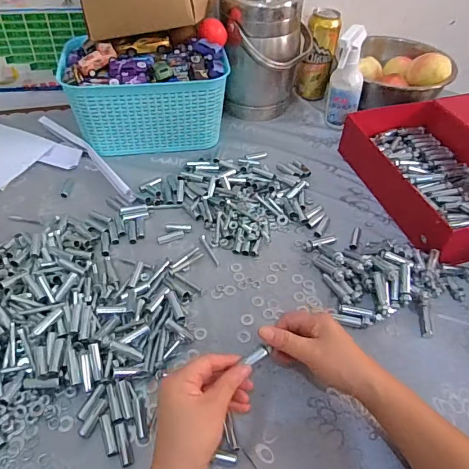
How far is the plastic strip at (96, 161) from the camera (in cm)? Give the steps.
Edge pixels: (45, 116), (136, 198)
Actual size ≈ 21.3 cm
Apparent size = √((136 − 45)² + (198 − 116)²) = 122 px
Focal length ≈ 420 px
Depth = focal length × actual size / apparent size = 420 × 21.3 / 122 = 73.3 cm
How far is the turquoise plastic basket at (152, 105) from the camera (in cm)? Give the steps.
Edge pixels: (55, 76), (228, 76)
Actual size ≈ 31.0 cm
Apparent size = 228 − 55 = 173 px
Depth = focal length × actual size / apparent size = 420 × 31.0 / 173 = 75.3 cm
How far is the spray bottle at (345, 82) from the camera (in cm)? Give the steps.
Edge pixels: (357, 24), (337, 127)
Actual size ≈ 19.1 cm
Apparent size = √((357 − 337)² + (127 − 24)²) = 105 px
Depth = focal length × actual size / apparent size = 420 × 19.1 / 105 = 76.4 cm
